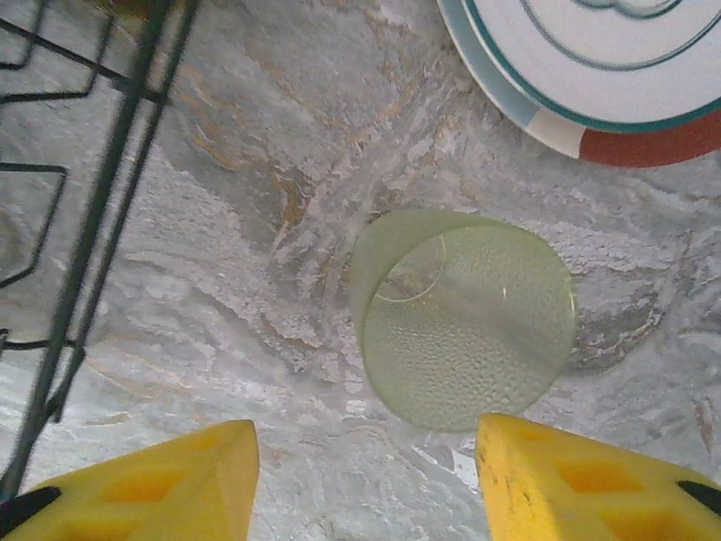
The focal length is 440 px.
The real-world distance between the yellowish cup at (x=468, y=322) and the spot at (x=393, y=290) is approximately 3.0 centimeters.
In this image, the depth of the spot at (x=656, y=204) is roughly 27.5 centimeters.
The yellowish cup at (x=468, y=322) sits 15.2 centimeters from the camera.
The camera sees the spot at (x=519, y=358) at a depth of 15.8 centimeters.
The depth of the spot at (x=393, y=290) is 14.4 centimeters.
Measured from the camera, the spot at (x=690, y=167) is 27.2 centimeters away.
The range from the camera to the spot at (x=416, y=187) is 25.2 centimeters.
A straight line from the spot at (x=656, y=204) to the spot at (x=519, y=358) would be 19.0 centimeters long.
